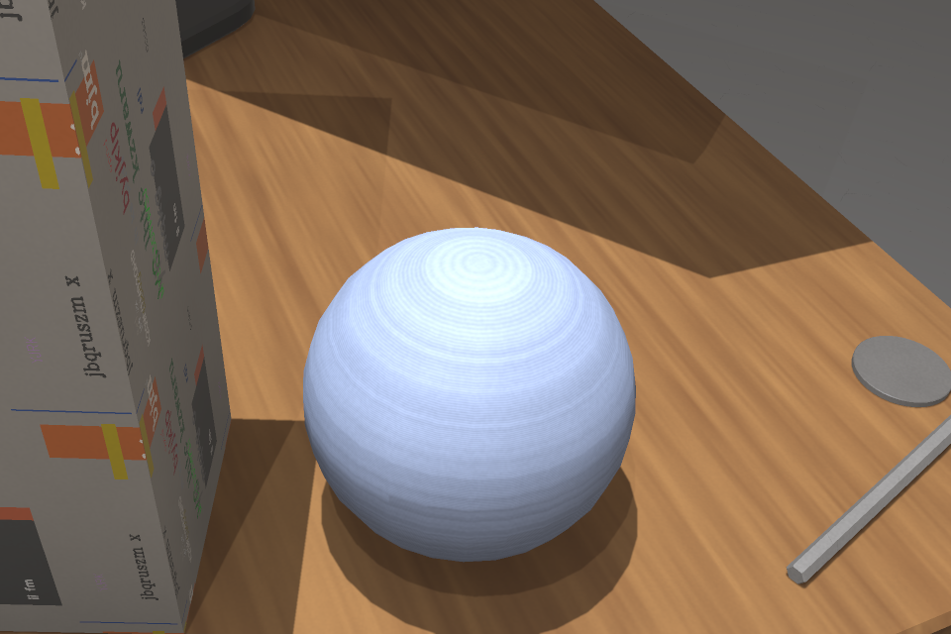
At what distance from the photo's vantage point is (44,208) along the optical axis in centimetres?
14.3

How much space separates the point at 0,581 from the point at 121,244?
0.261ft

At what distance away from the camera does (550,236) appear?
31.6cm

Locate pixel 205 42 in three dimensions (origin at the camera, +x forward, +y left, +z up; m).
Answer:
(0.388, 0.098, 0.100)

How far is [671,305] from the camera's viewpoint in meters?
0.294

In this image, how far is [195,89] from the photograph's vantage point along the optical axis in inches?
14.51

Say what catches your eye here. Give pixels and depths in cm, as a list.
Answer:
- ball (469, 394): 18.4 cm

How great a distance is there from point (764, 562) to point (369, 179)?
0.169 metres

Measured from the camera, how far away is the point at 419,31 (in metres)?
0.411

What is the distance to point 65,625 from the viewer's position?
20.6cm

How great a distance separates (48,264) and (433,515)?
0.261ft

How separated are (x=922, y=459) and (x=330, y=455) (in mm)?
141

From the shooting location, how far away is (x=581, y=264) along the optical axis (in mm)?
306

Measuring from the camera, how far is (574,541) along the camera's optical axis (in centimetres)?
23.2

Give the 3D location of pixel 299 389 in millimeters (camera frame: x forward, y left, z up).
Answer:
(262, 43, -18)

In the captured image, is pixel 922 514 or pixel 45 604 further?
pixel 922 514

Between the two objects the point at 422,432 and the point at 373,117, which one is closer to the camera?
the point at 422,432

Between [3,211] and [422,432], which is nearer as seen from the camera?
[3,211]
